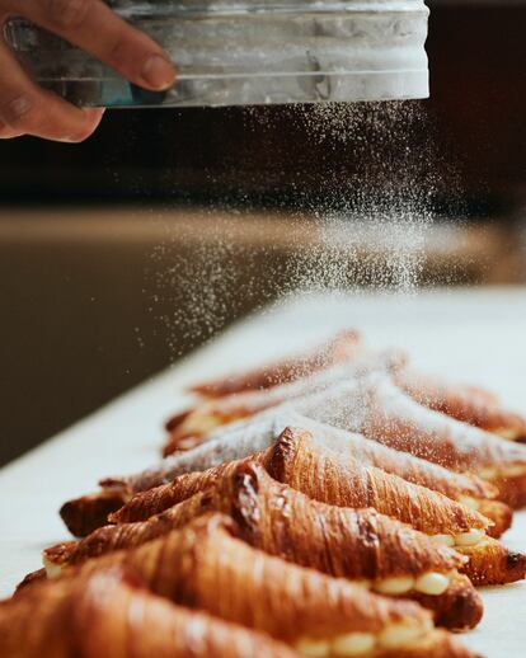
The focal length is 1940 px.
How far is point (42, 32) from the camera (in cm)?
57.4
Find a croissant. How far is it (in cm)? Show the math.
Location: (259, 441)
Opposite edges: (61, 510), (484, 483)
Size in pixels = √((484 − 61)² + (510 − 483)²) = 424 px
True size ≈ 16.0 cm
Depth = focal length × true size ÷ size in pixels = 1940 × 16.0 ÷ 424 = 73.2 cm
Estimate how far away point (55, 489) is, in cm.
90.0
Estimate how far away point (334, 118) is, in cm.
72.3
